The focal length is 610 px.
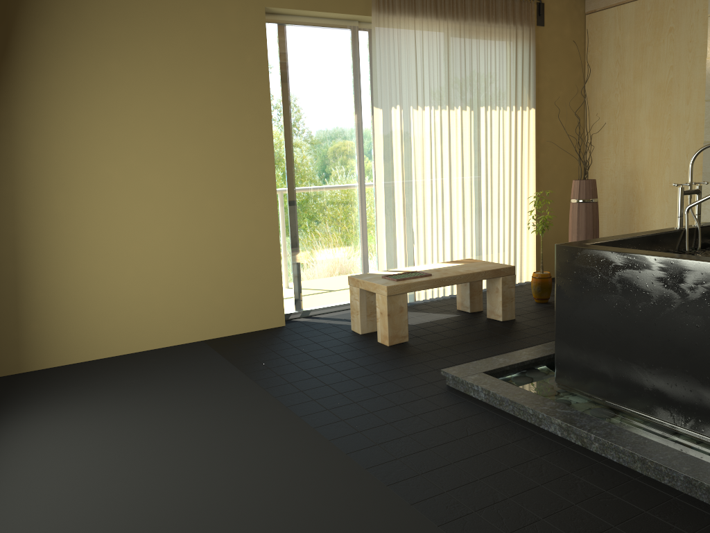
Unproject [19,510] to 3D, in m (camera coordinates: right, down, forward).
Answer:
(-1.21, 0.91, 2.22)

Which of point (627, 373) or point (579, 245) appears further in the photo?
point (579, 245)

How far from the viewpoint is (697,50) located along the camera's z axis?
16.4 ft

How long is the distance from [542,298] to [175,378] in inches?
116

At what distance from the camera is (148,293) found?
4144mm

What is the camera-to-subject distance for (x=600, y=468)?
7.62 ft

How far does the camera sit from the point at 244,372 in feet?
11.9

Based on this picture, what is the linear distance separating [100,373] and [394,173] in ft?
8.62

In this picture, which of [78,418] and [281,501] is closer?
[281,501]

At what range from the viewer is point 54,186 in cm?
380

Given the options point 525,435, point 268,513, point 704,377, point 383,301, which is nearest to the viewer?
point 268,513

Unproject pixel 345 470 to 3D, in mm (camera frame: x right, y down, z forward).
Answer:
(-37, 834, 2400)

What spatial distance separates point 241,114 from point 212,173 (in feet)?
1.52

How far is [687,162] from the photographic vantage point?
204 inches

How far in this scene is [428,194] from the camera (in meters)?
5.17

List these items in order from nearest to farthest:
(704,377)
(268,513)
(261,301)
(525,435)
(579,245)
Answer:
(268,513) → (704,377) → (525,435) → (579,245) → (261,301)

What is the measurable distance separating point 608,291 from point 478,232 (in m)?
2.74

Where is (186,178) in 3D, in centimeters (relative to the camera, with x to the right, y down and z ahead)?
(-115, -53, 419)

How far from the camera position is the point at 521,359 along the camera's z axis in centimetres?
337

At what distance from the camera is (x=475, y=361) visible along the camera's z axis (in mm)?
3376

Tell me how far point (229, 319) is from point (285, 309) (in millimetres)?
540

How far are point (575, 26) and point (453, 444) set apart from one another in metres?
4.73
